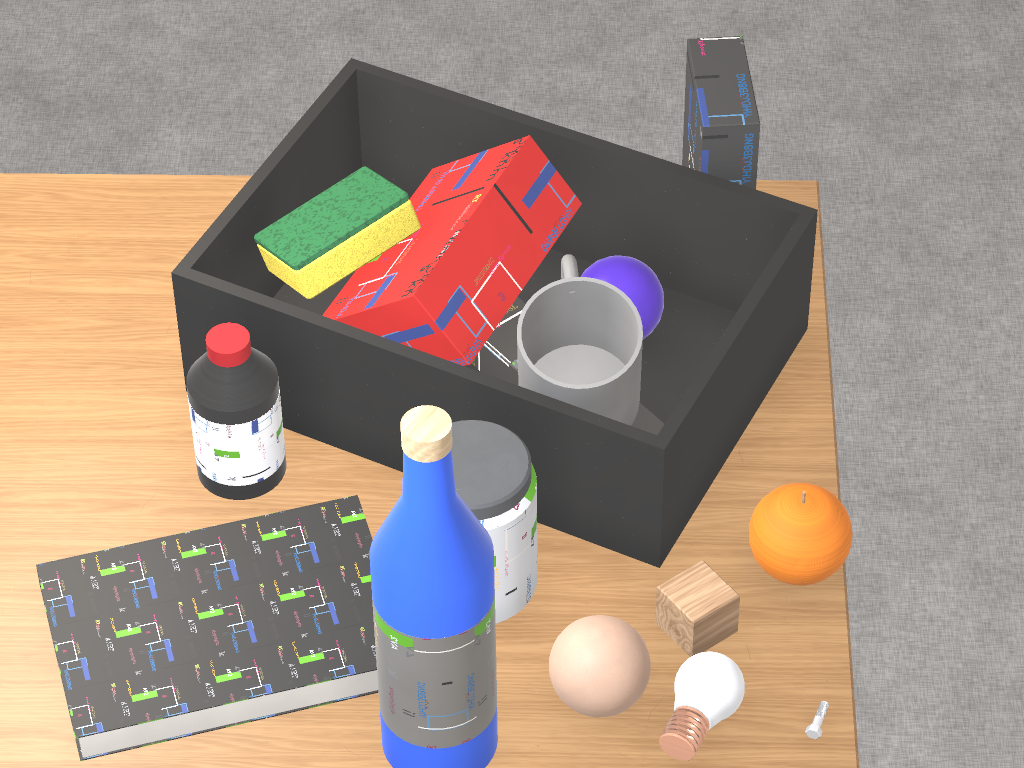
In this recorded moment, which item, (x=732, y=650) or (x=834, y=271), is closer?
(x=732, y=650)

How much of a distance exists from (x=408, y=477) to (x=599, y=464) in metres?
0.280

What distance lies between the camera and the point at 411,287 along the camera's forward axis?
207.2 centimetres

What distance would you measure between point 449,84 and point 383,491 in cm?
141.4

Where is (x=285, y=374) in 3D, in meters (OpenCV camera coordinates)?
(-0.160, -0.007, 2.119)

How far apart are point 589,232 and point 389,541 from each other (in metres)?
0.510

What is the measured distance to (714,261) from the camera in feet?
7.254

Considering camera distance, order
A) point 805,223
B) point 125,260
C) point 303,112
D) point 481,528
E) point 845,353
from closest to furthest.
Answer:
point 481,528, point 805,223, point 125,260, point 845,353, point 303,112

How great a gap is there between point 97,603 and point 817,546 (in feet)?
1.589

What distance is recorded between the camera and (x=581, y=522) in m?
2.073

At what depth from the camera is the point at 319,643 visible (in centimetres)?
199.1

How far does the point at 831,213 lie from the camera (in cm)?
331.0

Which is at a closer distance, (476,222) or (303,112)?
(476,222)

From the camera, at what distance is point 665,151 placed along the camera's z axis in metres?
3.384

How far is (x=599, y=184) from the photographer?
2214mm

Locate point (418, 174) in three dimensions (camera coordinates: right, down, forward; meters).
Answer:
(-0.072, -0.160, 2.299)

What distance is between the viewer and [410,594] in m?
1.807
